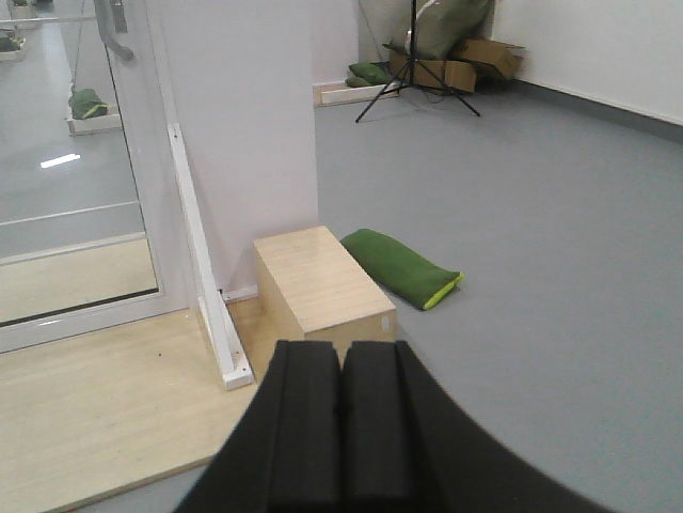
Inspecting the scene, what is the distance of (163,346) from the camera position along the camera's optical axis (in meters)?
1.46

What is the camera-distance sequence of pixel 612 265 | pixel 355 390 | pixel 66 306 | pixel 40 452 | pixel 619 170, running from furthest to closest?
pixel 619 170, pixel 612 265, pixel 66 306, pixel 40 452, pixel 355 390

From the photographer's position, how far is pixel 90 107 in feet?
4.36

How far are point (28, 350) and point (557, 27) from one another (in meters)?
3.49

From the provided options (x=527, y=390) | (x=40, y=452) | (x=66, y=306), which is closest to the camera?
(x=40, y=452)

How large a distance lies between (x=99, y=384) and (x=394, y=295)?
0.87m

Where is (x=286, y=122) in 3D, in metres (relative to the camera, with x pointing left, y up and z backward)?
(0.145, 0.334, -1.511)

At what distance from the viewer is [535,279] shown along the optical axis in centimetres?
175.7

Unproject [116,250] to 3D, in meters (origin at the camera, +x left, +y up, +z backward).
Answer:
(0.618, -0.033, -1.492)

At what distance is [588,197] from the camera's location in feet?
7.56

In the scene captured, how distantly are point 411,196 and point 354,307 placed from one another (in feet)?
4.00

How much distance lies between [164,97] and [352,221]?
1.01 meters

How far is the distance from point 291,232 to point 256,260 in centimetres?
15.6

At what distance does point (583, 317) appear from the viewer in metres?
1.57

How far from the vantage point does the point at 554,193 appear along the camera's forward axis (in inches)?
92.58

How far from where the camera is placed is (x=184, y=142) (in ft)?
4.70

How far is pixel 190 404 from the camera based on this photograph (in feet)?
4.18

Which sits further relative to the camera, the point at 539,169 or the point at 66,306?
the point at 539,169

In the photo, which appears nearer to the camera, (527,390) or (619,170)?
(527,390)

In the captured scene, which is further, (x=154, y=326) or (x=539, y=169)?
(x=539, y=169)

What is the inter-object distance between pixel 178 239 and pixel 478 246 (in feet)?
3.53

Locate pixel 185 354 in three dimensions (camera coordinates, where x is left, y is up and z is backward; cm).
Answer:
(41.0, -31.3, -143.3)

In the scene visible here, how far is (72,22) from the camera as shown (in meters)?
1.24
